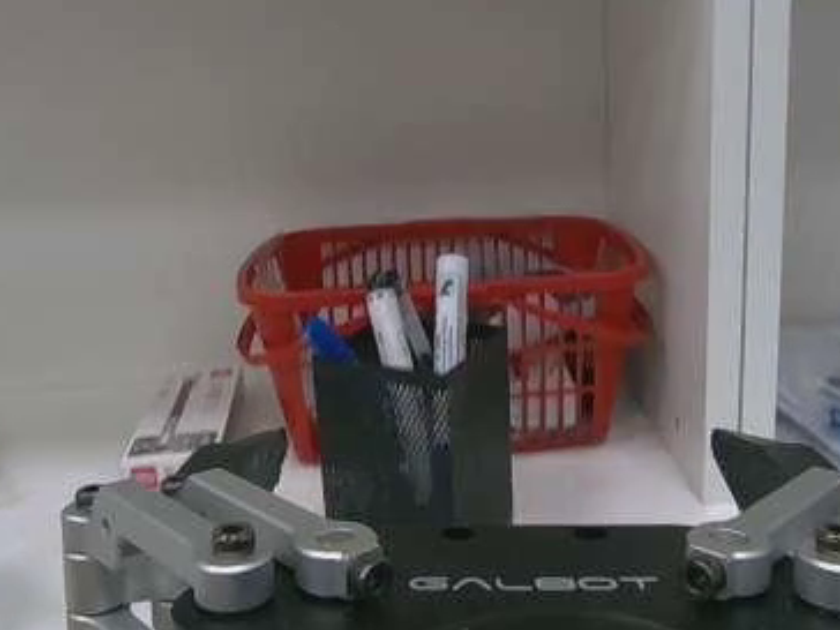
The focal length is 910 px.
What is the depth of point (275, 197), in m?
0.676
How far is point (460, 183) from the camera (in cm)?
68.3
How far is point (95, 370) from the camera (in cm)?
69.5
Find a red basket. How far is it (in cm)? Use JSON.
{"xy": [564, 278], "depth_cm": 51.6}
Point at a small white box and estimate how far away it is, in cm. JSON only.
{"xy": [188, 411], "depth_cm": 58.4}
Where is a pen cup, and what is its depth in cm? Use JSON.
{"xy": [414, 441], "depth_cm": 41.2}
